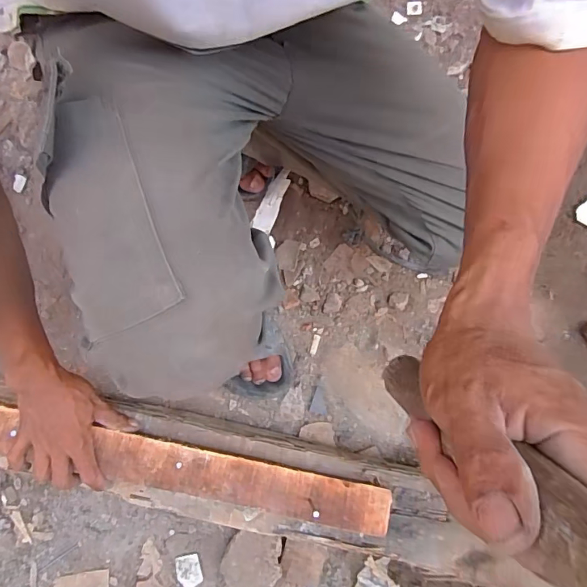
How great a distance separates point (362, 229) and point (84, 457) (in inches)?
20.97

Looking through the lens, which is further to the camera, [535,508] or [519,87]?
[519,87]

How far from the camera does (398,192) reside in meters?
0.529

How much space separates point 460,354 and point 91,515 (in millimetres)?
617

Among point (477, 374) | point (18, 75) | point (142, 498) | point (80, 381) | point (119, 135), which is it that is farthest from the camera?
point (18, 75)

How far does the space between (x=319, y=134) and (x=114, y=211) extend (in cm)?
34.3

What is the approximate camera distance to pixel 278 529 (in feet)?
1.812

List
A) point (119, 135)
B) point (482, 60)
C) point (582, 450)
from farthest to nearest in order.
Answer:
point (482, 60), point (119, 135), point (582, 450)

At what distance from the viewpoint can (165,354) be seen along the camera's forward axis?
21.2 centimetres

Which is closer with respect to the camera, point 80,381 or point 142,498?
point 80,381

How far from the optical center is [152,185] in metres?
0.227

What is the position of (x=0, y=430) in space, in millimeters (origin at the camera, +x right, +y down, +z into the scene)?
(-357, 167, 500)

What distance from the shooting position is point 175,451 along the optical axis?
524 mm

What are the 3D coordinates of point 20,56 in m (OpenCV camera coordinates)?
(-0.489, -0.423, 0.756)

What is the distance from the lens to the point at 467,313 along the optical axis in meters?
0.238

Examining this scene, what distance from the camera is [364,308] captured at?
73.1 centimetres

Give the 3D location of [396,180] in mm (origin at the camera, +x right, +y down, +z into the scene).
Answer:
(115, -130, 523)

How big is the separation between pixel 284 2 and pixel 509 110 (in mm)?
158

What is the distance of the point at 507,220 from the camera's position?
262mm

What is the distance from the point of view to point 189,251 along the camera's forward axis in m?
0.211

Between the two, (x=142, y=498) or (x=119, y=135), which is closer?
(x=119, y=135)

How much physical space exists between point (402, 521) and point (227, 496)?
0.230m

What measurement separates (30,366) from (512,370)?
1.398 feet
